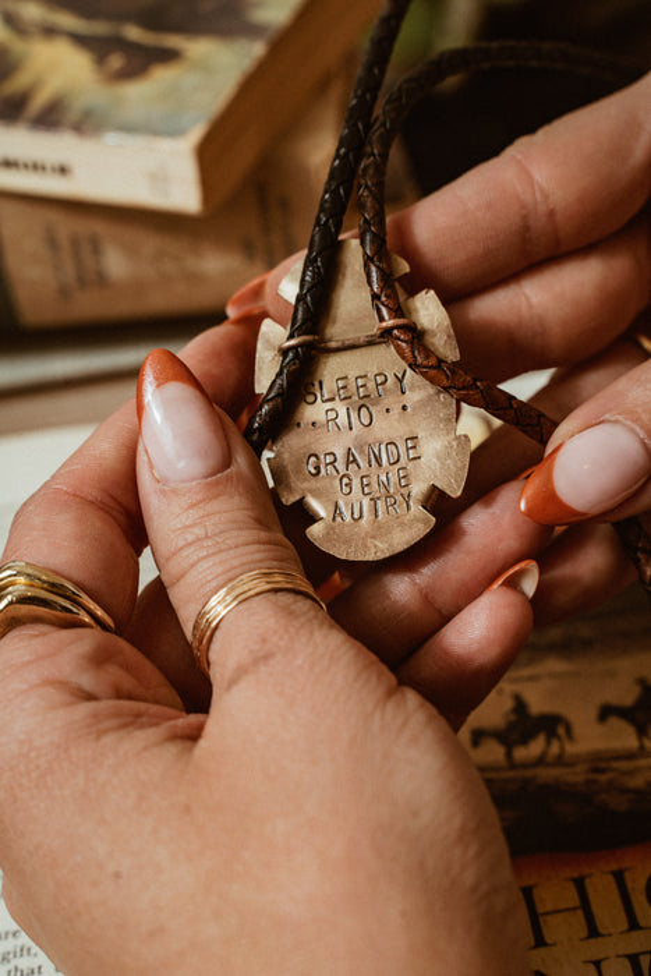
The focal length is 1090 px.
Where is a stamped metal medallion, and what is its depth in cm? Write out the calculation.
Position in the image: (364, 421)
Edge pixels: (350, 240), (375, 558)
Apparent size = sqrt((375 - 350)**2 + (558 - 240)**2) = 319 px
Real size ~ 6.0 cm
Distance = focal length * real size / apparent size = 1090 * 6.0 / 319 = 20.5 cm
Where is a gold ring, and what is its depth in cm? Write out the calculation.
Position in the image: (239, 597)
Edge pixels: (193, 633), (299, 573)
Apparent size = sqrt((299 - 193)**2 + (633 - 573)**2) = 122 px
Real size ~ 2.0 cm
Distance = focal length * real size / apparent size = 1090 * 2.0 / 122 = 17.9 cm
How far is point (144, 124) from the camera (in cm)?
28.5
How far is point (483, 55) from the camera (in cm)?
24.3
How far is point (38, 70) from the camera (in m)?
0.296
